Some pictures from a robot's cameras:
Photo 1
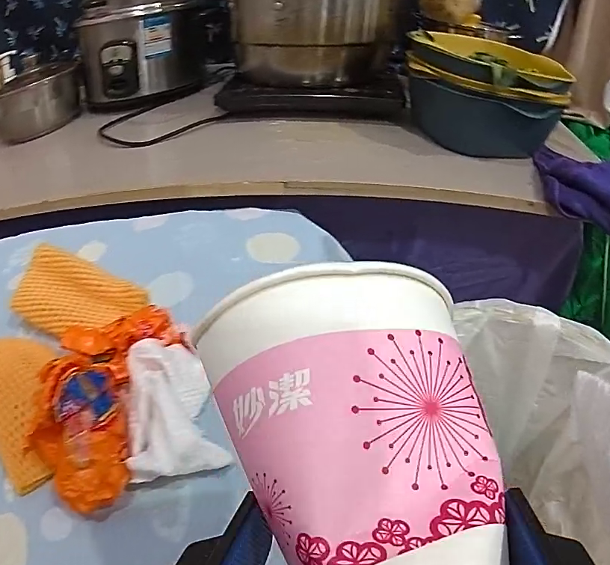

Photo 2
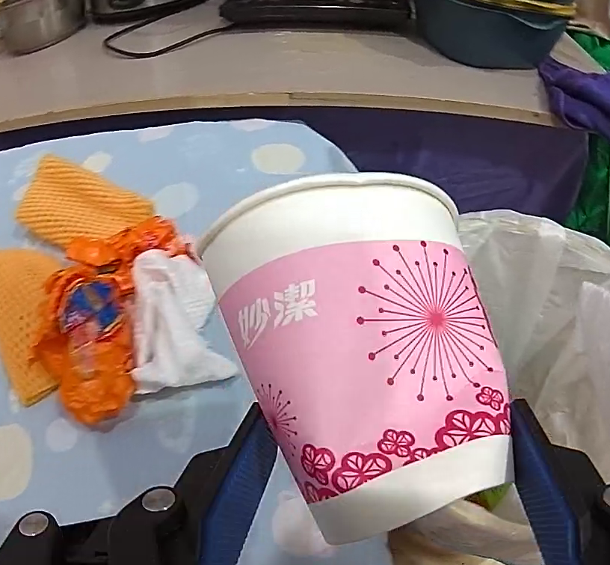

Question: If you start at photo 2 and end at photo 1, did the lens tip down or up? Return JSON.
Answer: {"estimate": "up"}

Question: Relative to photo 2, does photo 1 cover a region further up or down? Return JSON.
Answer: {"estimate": "up"}

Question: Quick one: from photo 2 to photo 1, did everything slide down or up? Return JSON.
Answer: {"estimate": "down"}

